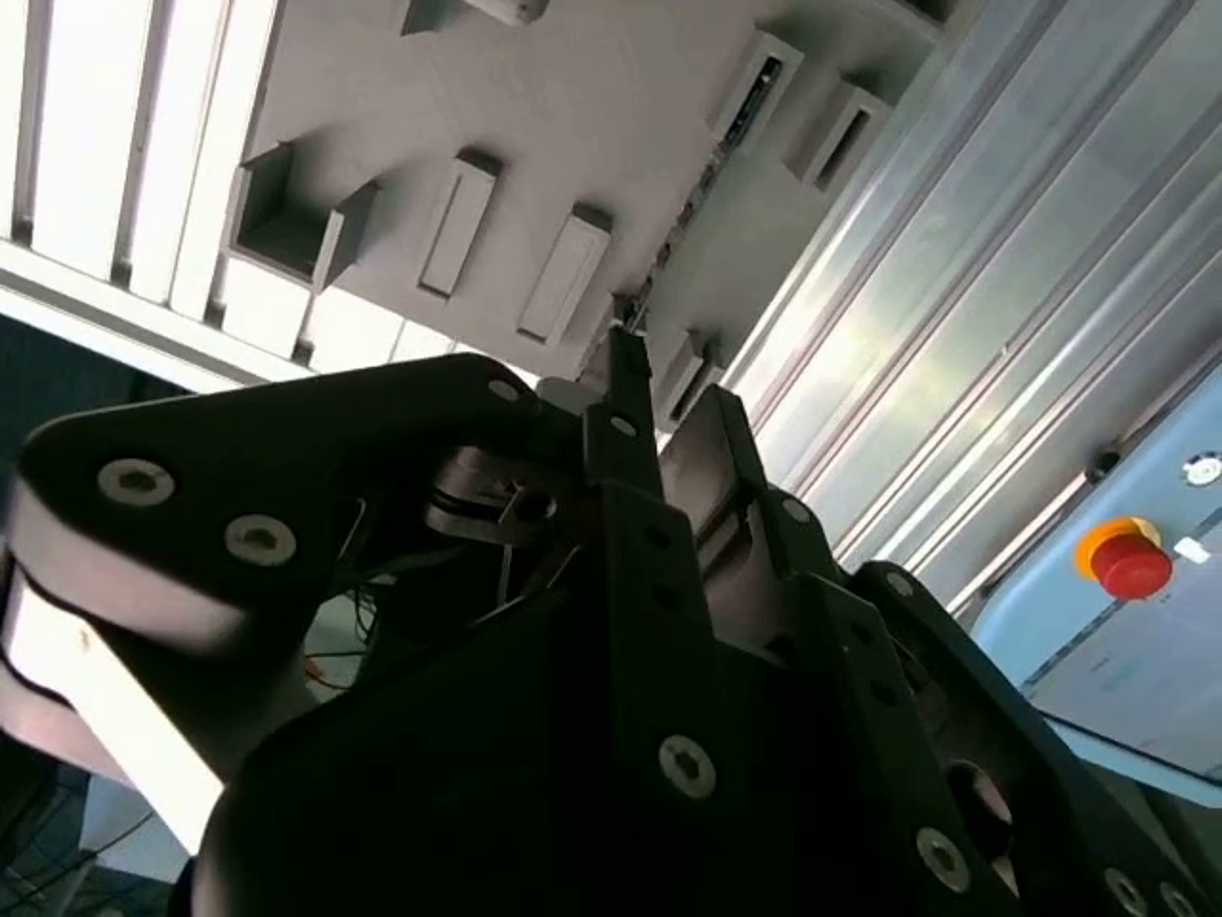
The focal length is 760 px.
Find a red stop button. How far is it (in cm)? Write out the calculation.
Position in the image: (1131, 564)
Edges: (1104, 541), (1155, 592)
Apparent span = √((1155 - 1104)² + (592 - 541)²) = 72 px
Real span ≈ 3.0 cm
Depth = focal length × real span / apparent span = 760 × 3.0 / 72 = 31.7 cm
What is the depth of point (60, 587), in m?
0.071
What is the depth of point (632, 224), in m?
0.298
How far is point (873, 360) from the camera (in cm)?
33.3
